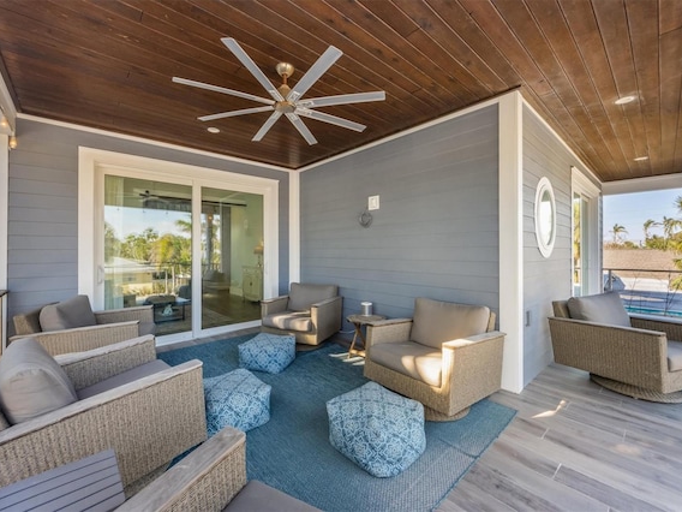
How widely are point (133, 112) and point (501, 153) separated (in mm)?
3743

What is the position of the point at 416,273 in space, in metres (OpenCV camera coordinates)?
(0.87, 0.20, 3.56)

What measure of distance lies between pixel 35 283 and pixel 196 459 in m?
3.53

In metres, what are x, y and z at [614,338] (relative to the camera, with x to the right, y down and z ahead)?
(2.37, 0.72, 2.69)

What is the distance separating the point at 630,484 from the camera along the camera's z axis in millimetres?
1709

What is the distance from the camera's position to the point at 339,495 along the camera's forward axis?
5.28 ft

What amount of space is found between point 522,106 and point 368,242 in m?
2.21

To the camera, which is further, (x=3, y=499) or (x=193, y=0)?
(x=193, y=0)

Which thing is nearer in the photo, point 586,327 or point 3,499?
point 3,499

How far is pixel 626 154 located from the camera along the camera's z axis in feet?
15.0

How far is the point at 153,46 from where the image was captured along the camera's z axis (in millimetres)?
2171

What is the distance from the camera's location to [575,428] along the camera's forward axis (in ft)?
7.35

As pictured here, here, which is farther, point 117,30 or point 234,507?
point 117,30

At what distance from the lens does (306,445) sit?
202 centimetres

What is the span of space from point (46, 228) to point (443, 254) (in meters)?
4.31

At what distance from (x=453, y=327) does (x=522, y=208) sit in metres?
1.27

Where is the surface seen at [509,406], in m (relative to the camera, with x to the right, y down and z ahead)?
(1.40, 1.25, 2.55)

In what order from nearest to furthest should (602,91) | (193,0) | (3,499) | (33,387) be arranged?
(3,499), (33,387), (193,0), (602,91)

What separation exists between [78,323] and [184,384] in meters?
1.81

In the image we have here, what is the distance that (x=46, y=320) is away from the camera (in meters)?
2.52

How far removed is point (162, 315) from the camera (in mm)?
4213

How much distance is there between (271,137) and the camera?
3.87 metres

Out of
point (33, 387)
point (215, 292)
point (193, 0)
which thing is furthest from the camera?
point (215, 292)
